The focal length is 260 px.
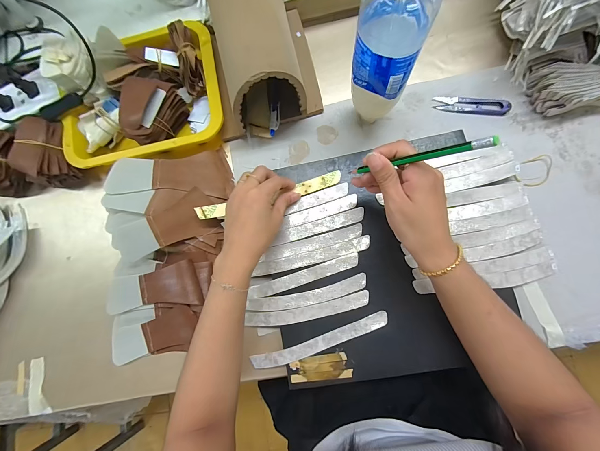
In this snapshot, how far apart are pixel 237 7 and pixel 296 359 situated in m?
0.445

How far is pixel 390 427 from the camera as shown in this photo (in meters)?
0.343

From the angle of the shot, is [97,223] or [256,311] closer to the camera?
[256,311]

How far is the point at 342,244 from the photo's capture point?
0.365 m

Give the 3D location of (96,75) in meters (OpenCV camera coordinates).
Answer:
(-0.296, -0.219, 0.384)

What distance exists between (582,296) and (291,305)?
386 mm

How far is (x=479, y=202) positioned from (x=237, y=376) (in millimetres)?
385

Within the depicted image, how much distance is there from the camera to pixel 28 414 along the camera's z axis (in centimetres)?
40.9

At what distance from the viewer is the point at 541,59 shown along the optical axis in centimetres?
36.4

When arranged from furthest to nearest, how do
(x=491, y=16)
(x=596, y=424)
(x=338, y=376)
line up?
(x=491, y=16), (x=338, y=376), (x=596, y=424)

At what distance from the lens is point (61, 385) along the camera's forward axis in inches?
16.28

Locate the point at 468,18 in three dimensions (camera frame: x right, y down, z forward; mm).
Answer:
(256, -313, 399)

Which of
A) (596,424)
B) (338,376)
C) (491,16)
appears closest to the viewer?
(596,424)

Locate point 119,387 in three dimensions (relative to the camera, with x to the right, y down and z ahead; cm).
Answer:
(-27.9, 25.0, 40.9)

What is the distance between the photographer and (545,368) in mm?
248

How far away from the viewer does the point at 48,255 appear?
1.421ft

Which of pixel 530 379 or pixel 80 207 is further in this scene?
pixel 80 207

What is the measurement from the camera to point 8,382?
422 millimetres

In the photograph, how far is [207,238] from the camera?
395 mm

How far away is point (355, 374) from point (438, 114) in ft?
1.268

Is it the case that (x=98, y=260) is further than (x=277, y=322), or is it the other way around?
(x=98, y=260)

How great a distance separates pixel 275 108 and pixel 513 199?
361 mm

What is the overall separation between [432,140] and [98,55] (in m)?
0.483
